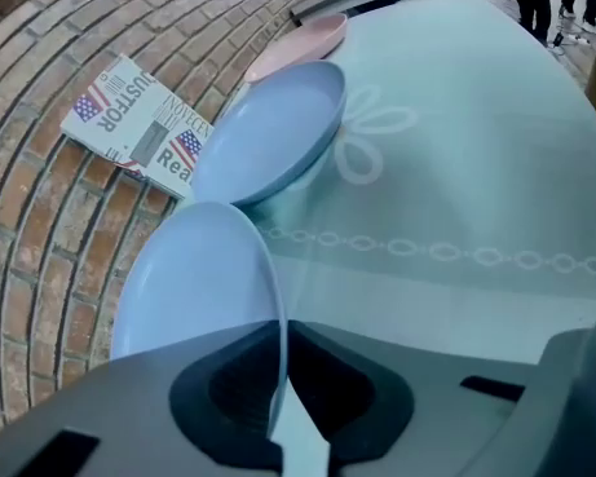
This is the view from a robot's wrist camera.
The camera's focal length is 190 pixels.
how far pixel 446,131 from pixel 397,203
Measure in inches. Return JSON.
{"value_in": 3.5}
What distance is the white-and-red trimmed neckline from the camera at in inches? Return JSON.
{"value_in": null}
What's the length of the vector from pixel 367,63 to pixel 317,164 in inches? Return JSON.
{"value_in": 7.9}
